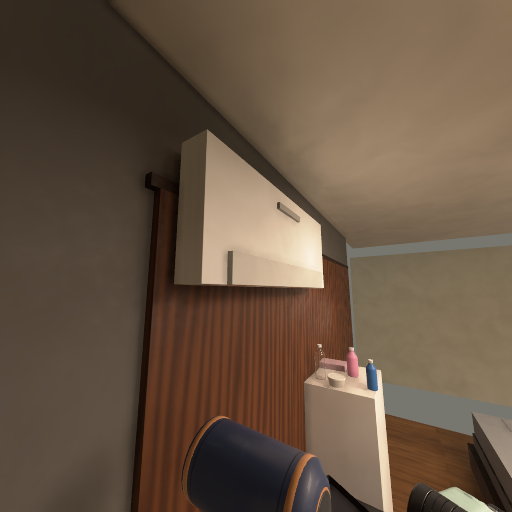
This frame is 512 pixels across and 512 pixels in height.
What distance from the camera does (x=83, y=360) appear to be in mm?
465

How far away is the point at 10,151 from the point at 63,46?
28.4 cm

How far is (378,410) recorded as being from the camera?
4.088 ft

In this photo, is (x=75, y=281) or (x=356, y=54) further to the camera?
(x=356, y=54)

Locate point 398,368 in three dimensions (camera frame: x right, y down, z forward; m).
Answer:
(2.936, 2.318, 4.520)

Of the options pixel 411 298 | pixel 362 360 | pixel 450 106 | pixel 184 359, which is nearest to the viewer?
pixel 184 359

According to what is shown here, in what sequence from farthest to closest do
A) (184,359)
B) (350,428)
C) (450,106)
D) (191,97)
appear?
1. (350,428)
2. (450,106)
3. (191,97)
4. (184,359)

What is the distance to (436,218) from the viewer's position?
7.564 feet

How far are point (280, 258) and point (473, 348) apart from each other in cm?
515.2

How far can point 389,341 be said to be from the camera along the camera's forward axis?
4.66m

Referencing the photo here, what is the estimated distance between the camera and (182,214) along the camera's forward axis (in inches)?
25.04

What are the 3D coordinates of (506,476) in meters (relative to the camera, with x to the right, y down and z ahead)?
(1.844, 1.623, 1.615)

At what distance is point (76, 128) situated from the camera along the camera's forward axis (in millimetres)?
491

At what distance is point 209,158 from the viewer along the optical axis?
2.048ft

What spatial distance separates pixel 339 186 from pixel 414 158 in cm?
45.5

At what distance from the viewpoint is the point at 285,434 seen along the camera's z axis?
1.11 m

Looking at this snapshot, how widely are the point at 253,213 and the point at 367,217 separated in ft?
6.20

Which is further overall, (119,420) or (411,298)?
(411,298)

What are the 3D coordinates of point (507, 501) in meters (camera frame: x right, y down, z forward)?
(1.834, 1.790, 1.600)

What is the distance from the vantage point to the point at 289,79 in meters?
0.79

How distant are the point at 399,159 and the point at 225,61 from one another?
108.0 cm

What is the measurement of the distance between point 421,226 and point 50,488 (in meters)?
3.29

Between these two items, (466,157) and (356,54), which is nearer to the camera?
(356,54)
